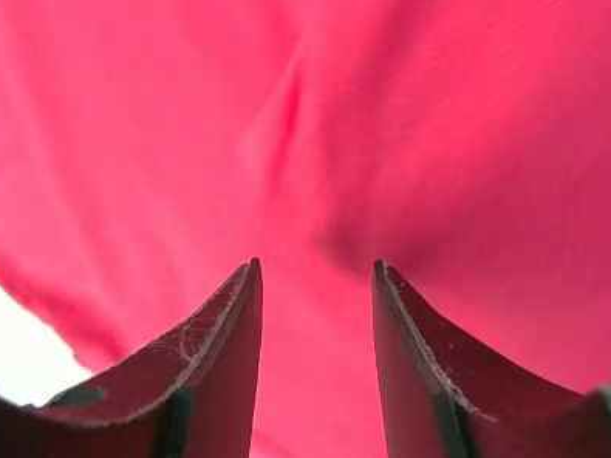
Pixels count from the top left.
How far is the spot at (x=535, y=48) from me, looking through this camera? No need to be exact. 13 cm.
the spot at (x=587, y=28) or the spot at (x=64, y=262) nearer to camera The spot at (x=587, y=28).
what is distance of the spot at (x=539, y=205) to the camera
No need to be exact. 14 cm.
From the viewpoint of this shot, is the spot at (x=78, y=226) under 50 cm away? Yes.
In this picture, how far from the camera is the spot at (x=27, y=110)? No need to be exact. 22 cm.
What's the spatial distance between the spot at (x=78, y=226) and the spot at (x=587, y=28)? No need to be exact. 19 cm.
